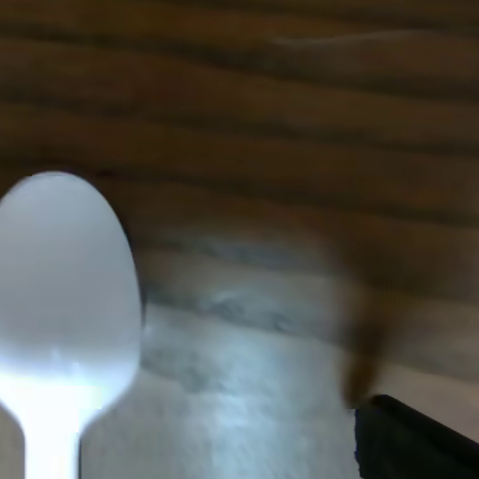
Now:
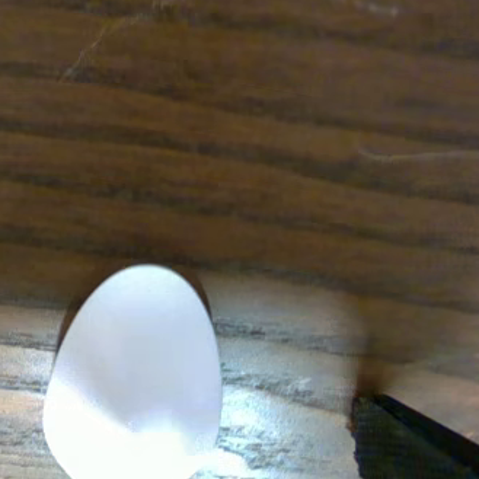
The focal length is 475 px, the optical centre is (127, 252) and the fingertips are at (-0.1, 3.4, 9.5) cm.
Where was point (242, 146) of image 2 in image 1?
[139, 36]
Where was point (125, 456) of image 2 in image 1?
[52, 377]
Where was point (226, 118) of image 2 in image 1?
[116, 4]
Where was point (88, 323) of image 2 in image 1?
out of view
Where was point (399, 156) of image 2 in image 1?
[311, 41]
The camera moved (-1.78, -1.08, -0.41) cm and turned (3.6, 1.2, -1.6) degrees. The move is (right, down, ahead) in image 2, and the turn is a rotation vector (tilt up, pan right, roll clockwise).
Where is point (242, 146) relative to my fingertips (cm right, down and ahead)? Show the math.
In image 1: (139, 36)
Lens distortion: small
Corrected for the turn = (139, 36) rotated by (-3.6, -1.2, 1.6) degrees = (134, 71)
Parallax in x = 134 - 242 = -108 px
Pixels from centre = 134 - 127 = 7 px
Depth = (focal length * move right - pixels from centre * move ahead) / parallax = (475 * (-1.78) - 7 * (-0.41)) / (-108) = (-845.5 - (-2.87)) / (-108) = -842.63 / (-108) = 7.8 cm
Right of the camera = (x - centre x) * depth / focal length = (242 - 127) * 7.8 / 475 = 1.9 cm
Down from the camera = (y - centre y) * depth / focal length = (146 - 252) * 7.8 / 475 = -1.7 cm
From the fingertips = (right, down, depth) - fingertips = (1.9, -1.7, 7.8) - (-0.1, 3.4, 9.5) = (2.0, -5.1, -1.7) cm
If I closed now, would that point be between the fingertips? no
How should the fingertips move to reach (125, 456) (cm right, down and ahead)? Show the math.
In image 1: (52, 377)
Lens distortion: small
Corrected for the turn = (52, 377) rotated by (-3.6, -1.2, 1.6) degrees = (36, 408)
Parallax in x = 36 - 125 = -89 px
Pixels from centre = 36 - 127 = -91 px
Depth = (focal length * move right - pixels from centre * move ahead) / parallax = (475 * (-1.78) - (-91) * (-0.41)) / (-89) = (-845.5 - 37.31) / (-89) = -882.81 / (-89) = 9.9 cm
Right of the camera = (x - centre x) * depth / focal length = (125 - 127) * 9.9 / 475 = 0.0 cm
Down from the camera = (y - centre y) * depth / focal length = (456 - 252) * 9.9 / 475 = 4.3 cm
From the fingertips = (right, down, depth) - fingertips = (0.0, 4.3, 9.9) - (-0.1, 3.4, 9.5) = (0.1, 0.9, 0.4) cm
If I closed now, would that point be between the fingertips? yes
